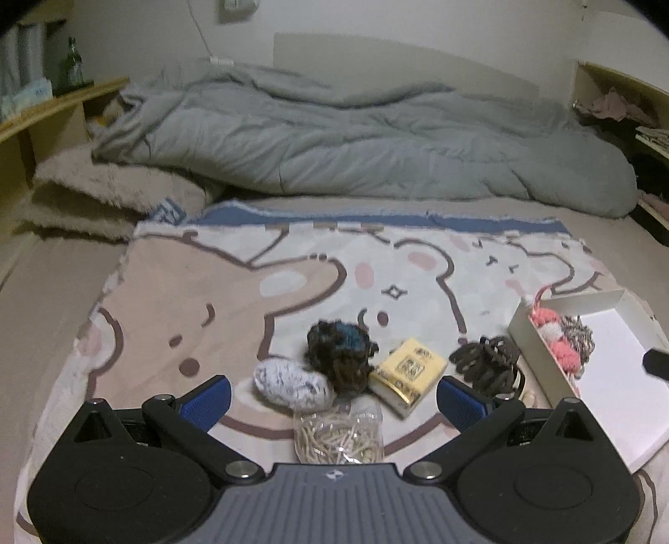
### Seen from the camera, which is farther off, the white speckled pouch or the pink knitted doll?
The pink knitted doll.

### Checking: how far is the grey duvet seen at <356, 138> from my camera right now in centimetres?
67 cm.

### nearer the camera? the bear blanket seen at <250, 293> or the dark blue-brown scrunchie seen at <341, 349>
The dark blue-brown scrunchie.

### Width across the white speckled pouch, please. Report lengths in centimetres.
4 cm.

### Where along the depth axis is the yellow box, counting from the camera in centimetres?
30 cm.

